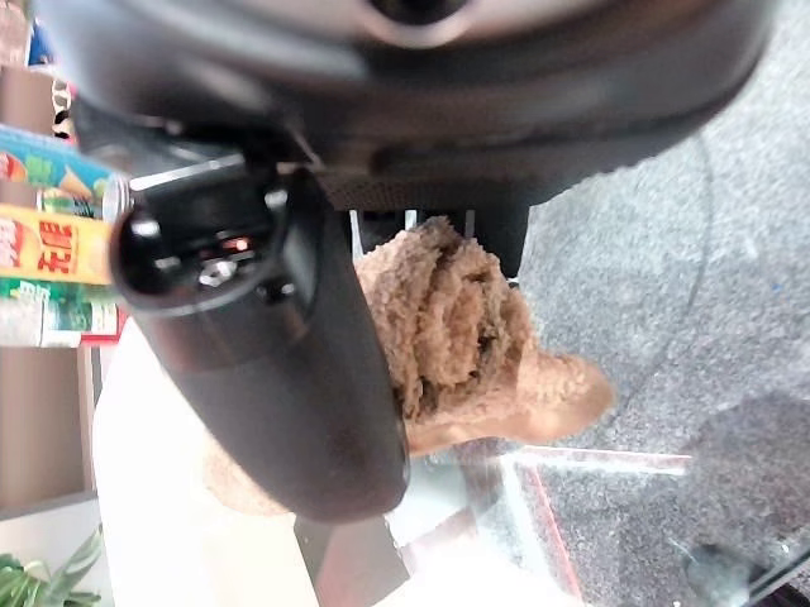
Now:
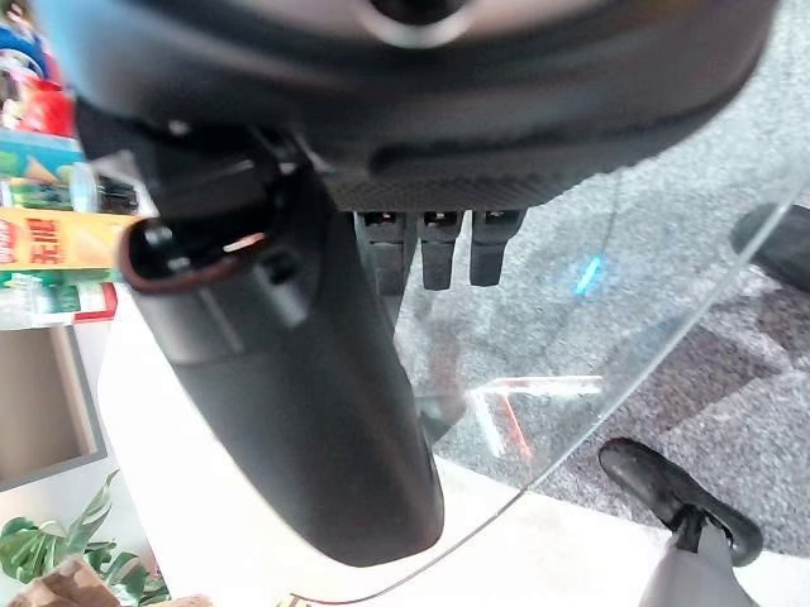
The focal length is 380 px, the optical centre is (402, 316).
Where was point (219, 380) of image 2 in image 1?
on the gripper
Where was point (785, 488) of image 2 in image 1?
out of view
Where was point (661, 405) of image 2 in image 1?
[771, 506]
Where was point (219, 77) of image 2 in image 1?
on the gripper
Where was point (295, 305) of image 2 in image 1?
moved
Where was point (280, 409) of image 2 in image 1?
on the gripper
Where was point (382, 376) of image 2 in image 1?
on the gripper
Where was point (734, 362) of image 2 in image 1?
out of view
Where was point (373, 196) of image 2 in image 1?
on the gripper
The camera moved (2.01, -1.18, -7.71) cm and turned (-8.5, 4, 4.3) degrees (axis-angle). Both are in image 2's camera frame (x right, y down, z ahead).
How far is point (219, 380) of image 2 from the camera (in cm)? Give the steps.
Same point in image 1: it moves with the camera, so can't triangulate
Depth ~ 6.3 cm
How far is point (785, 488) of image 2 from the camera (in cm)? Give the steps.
Same point in image 1: out of view, so can't triangulate
Depth ~ 46.5 cm
